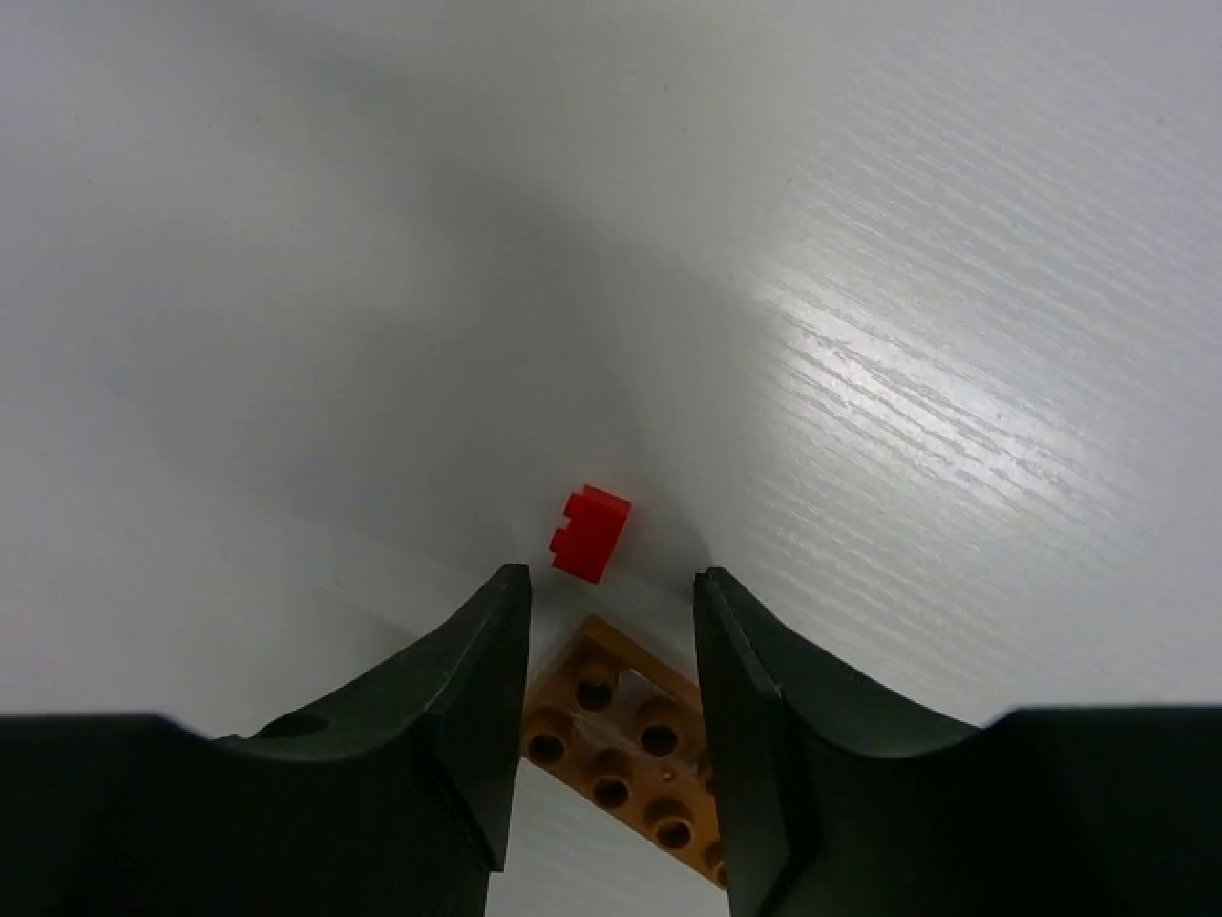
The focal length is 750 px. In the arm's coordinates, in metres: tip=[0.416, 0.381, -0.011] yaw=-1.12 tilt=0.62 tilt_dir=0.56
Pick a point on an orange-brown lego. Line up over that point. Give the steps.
Orange-brown lego: pixel (613, 725)
Where the gripper would land: (611, 572)
Gap right in the picture ~ 0.001 m
Gap up in the picture ~ -0.030 m
Picture right, in the arm's axes = (cos(yaw), sin(yaw)) = (cos(-1.12), sin(-1.12)) = (0.436, -0.900)
Picture up, in the arm's axes = (-sin(yaw), cos(yaw)) = (0.900, 0.436)
Move = gap right * picture right + gap up * picture up = 0.001 * (0.436, -0.900) + (-0.030) * (0.900, 0.436) = (-0.027, -0.014) m
Goal = tip + move = (0.416, 0.381) + (-0.027, -0.014) = (0.389, 0.367) m
Length of the move = sqrt((-0.027)**2 + (-0.014)**2) = 0.030 m
Lined up already (within 0.02 m)? 0.030 >= 0.02, so no
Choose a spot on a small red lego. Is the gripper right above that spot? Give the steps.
Small red lego: pixel (583, 545)
Where the gripper would land: (611, 572)
Gap right in the picture ~ -0.005 m
Gap up in the picture ~ 0.007 m
Picture right, in the arm's axes = (cos(yaw), sin(yaw)) = (cos(-1.12), sin(-1.12)) = (0.436, -0.900)
Picture up, in the arm's axes = (-sin(yaw), cos(yaw)) = (0.900, 0.436)
Move = gap right * picture right + gap up * picture up = -0.005 * (0.436, -0.900) + 0.007 * (0.900, 0.436) = (0.004, 0.008) m
Goal = tip + move = (0.416, 0.381) + (0.004, 0.008) = (0.420, 0.389) m
Length of the move = sqrt(0.004**2 + 0.008**2) = 0.009 m
Lined up (within 0.02 m)? 0.009 < 0.02, so yes
